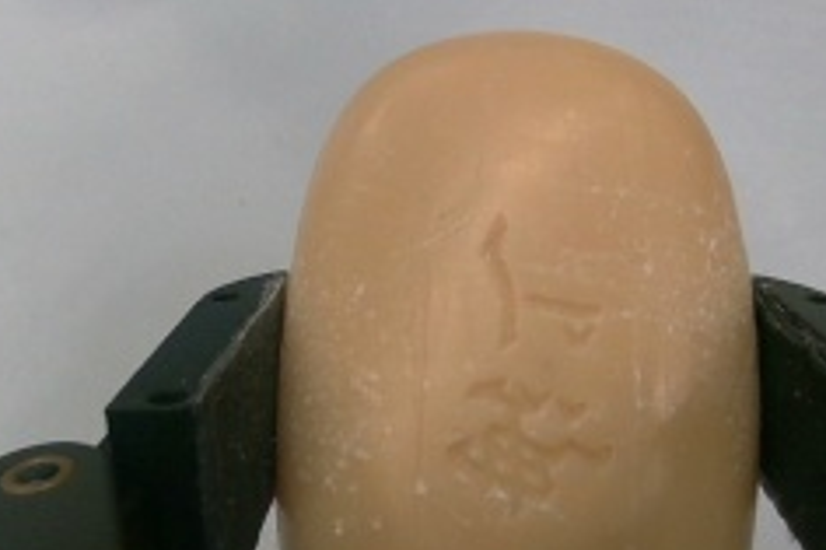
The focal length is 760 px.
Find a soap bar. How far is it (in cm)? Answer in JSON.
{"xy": [519, 390], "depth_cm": 8.2}
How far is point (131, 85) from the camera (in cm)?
19.5
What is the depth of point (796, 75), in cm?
19.7
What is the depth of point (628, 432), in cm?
8.2
